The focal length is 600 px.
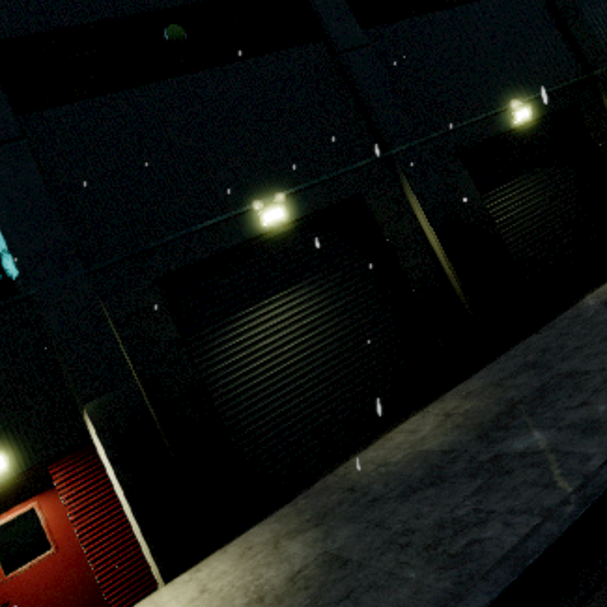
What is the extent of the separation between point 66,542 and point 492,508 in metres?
6.09

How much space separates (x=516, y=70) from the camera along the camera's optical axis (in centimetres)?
1591

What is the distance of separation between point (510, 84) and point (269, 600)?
13.7 m

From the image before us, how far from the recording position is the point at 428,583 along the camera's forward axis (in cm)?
610

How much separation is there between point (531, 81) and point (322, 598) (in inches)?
562

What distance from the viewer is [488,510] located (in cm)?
695

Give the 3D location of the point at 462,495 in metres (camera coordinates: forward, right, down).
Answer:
(7.59, 1.85, 2.27)

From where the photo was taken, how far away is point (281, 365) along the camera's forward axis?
11403 mm

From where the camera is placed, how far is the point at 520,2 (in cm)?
1666

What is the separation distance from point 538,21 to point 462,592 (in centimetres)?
1612

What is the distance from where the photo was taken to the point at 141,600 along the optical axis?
9171 millimetres

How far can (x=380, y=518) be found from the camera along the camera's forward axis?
8036 mm

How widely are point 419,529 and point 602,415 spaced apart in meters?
2.78

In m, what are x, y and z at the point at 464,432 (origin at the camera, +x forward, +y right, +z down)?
(9.68, 2.41, 1.94)

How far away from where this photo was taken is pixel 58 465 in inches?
354

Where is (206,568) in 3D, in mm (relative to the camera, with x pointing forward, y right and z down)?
(9089, -1496, 3890)

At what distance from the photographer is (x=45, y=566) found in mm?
8754

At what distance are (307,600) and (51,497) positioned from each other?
173 inches
